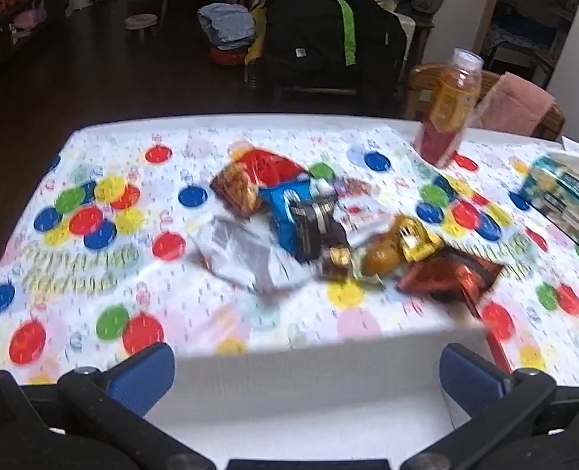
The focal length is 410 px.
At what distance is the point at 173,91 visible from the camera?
2205 millimetres

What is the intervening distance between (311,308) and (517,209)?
0.376 meters

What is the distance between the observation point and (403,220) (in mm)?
444

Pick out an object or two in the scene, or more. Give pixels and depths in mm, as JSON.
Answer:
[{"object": "red-brown foil bag", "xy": [450, 278], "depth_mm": 398}, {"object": "red bag", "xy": [257, 173], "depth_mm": 472}, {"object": "white box", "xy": [312, 388], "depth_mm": 300}, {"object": "blue packet", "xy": [283, 199], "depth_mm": 466}, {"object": "balloon-print cloth", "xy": [42, 306], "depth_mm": 375}, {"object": "white wrapper", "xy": [241, 250], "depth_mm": 428}]

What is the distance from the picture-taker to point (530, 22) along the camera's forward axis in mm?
3030

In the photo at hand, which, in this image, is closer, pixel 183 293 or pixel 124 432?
pixel 124 432

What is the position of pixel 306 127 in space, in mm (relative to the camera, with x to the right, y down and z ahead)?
(26, -175, 652)

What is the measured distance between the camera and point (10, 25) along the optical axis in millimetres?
2403

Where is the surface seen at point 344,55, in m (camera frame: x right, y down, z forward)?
(0.263, -0.882, 1.874)

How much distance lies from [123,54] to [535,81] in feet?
10.640

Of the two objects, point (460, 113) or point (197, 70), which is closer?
point (460, 113)

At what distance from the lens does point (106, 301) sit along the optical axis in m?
0.389

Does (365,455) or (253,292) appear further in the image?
(253,292)

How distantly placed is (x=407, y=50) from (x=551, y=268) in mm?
1808

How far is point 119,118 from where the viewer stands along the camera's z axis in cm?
197.3

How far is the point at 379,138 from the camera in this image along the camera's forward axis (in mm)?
647

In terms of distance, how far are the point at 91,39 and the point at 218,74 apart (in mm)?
1458

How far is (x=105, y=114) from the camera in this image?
1989 millimetres
